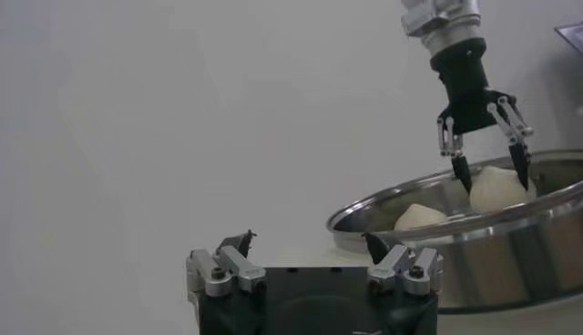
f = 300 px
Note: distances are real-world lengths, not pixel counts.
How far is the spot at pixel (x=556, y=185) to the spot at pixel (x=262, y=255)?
18.8 in.
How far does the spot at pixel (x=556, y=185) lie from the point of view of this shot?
13.7 in.
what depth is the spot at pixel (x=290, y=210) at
24.9 in.
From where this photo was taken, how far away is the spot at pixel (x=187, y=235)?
22.4 in.
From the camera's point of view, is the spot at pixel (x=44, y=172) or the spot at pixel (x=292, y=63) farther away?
The spot at pixel (x=292, y=63).
